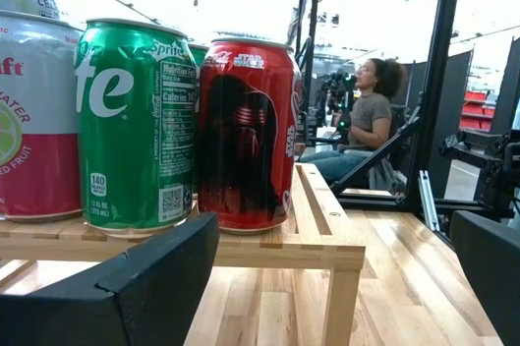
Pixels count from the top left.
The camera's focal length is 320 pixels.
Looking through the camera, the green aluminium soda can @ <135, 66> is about 6.5 inches away.
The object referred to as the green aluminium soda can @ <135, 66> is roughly 4.7 inches long.
